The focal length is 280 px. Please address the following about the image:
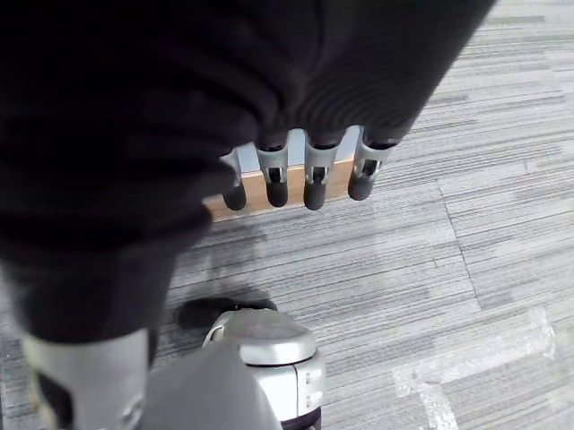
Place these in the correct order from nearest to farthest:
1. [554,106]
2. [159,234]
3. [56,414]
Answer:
[159,234] < [56,414] < [554,106]

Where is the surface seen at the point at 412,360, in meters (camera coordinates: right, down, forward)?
(0.259, 0.248, 0.528)

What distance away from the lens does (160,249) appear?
0.066m

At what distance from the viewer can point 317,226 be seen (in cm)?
56.6

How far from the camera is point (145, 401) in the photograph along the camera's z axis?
15.9 centimetres

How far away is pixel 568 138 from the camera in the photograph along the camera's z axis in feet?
1.958

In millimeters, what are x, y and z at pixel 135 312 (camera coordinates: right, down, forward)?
(-34, 21, 71)

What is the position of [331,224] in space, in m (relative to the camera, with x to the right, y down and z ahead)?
(0.117, -0.007, 0.569)

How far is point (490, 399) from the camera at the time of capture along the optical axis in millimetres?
517

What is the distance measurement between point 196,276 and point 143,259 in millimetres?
480

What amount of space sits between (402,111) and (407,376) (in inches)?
22.74

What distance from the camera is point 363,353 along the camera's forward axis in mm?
526

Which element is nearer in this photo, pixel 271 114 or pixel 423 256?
pixel 271 114

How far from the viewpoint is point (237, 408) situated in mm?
190

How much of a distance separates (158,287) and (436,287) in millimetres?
605

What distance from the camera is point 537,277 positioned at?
0.551 m

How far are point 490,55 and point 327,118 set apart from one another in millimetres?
794

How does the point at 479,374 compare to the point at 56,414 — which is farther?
the point at 479,374

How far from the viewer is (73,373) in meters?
0.068

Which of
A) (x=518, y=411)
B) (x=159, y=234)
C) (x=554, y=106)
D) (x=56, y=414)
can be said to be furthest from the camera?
(x=554, y=106)

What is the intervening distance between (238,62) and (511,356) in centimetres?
72.0

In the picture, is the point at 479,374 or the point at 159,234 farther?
the point at 479,374

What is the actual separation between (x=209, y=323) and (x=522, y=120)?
768mm
